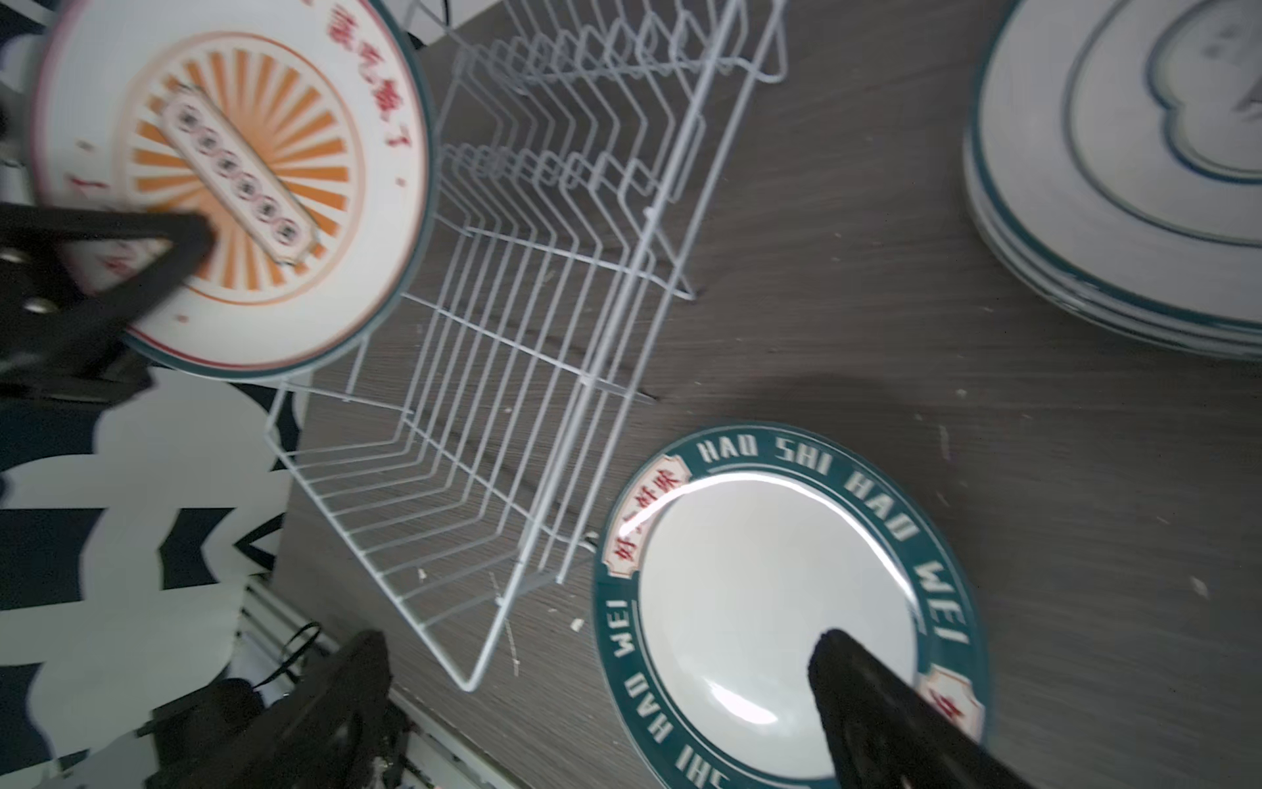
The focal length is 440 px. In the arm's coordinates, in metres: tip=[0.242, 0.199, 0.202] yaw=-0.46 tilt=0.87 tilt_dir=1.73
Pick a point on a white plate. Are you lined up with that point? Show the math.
White plate: pixel (769, 544)
Where the gripper would land if it went straight down: (788, 565)
Gap right in the picture ≈ -0.008 m
Gap up in the picture ≈ 0.010 m
Picture right, in the arm's axes = (cos(yaw), sin(yaw)) = (cos(-0.46), sin(-0.46)) = (0.896, -0.444)
Picture up, in the arm's axes = (-sin(yaw), cos(yaw)) = (0.444, 0.896)
Move = gap right · picture right + gap up · picture up = -0.008 · (0.896, -0.444) + 0.010 · (0.444, 0.896) = (-0.003, 0.013) m
Goal = tip + move = (0.242, 0.199) + (-0.003, 0.013) = (0.239, 0.212) m
Distance to move = √((-0.003)² + 0.013²) = 0.013 m
Lined up (within 0.02 m)? 0.013 < 0.02, so yes
